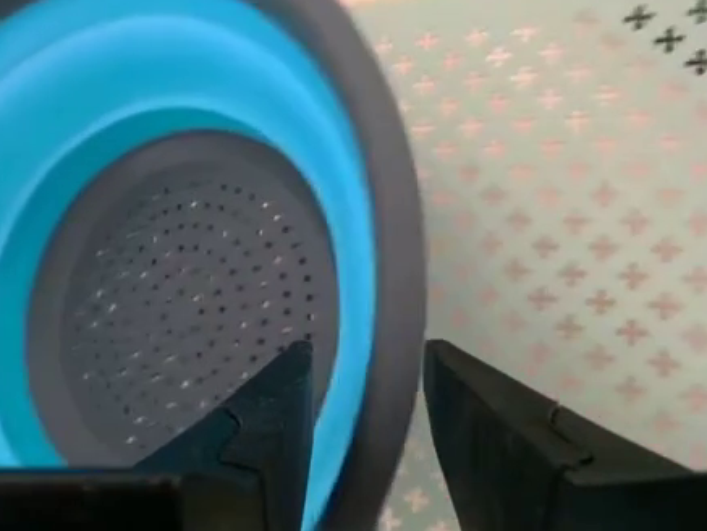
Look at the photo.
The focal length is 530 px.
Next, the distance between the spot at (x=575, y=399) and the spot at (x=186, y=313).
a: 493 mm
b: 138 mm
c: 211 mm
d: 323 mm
c
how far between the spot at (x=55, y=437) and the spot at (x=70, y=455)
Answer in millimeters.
9 mm
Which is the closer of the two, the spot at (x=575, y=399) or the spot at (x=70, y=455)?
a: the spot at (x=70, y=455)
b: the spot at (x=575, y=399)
a
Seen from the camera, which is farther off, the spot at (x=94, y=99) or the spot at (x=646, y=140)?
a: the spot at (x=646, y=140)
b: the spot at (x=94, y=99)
a
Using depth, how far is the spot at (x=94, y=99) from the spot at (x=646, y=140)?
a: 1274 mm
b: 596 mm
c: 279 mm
c
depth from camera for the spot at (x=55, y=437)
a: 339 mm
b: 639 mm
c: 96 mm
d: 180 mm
d
